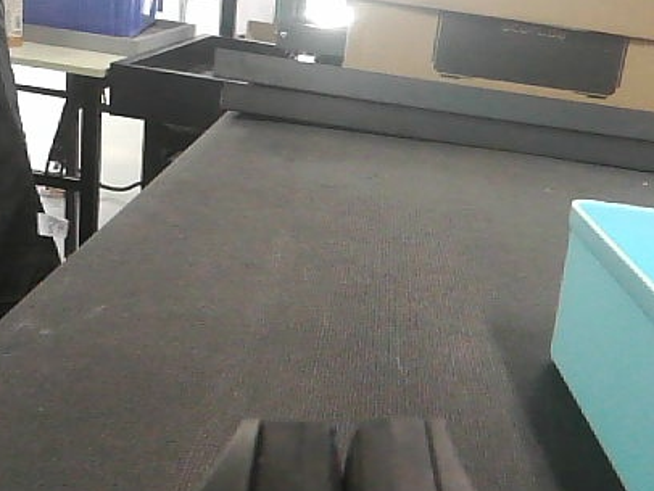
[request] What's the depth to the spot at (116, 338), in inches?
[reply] 18.3 inches
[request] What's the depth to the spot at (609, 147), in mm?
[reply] 1113 millimetres
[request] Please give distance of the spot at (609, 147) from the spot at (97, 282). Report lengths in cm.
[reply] 81.0 centimetres
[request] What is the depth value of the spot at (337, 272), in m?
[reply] 0.601 metres
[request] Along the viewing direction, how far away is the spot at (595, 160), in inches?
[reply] 43.7 inches
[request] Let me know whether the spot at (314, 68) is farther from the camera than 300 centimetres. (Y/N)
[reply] N
